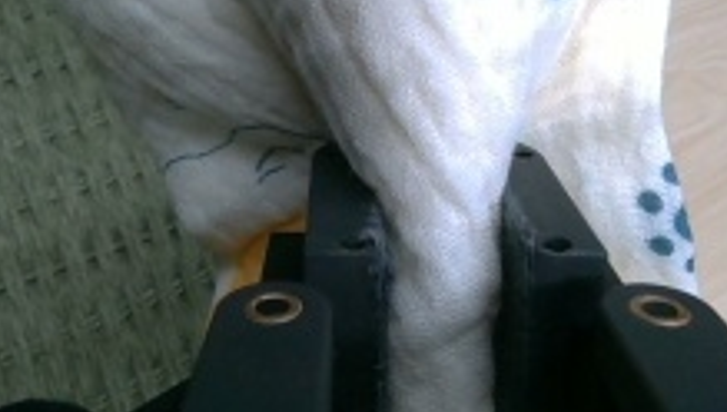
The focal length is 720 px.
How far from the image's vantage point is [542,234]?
0.261 ft

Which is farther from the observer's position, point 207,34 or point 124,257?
point 124,257

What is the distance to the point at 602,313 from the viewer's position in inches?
2.90

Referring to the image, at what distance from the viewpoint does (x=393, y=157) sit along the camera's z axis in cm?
8.5

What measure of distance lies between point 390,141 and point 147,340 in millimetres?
203

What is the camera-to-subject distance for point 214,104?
0.103 metres

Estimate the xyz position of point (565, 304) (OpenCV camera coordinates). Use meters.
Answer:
(0.022, 0.010, 0.079)

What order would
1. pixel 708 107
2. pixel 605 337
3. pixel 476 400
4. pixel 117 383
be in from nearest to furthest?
1. pixel 605 337
2. pixel 476 400
3. pixel 117 383
4. pixel 708 107

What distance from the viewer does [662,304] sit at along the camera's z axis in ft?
0.247

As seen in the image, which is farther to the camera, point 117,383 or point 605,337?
point 117,383

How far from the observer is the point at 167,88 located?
0.102 meters

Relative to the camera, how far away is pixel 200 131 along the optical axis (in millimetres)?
112

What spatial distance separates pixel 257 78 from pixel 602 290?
0.051 meters

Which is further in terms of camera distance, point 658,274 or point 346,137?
point 658,274

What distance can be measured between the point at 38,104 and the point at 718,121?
13.84 inches

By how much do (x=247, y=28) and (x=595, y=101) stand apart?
0.179ft

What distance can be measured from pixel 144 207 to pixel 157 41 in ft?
0.624

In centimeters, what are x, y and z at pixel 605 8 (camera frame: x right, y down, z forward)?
(3.7, -3.0, 10.7)

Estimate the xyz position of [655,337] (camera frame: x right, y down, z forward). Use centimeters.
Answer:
(2.8, 1.2, 6.9)

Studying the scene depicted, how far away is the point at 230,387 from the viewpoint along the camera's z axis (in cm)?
6.1

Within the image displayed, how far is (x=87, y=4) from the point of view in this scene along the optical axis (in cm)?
9.6

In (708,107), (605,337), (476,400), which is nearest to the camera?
(605,337)

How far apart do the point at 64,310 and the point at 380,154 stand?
0.205 m
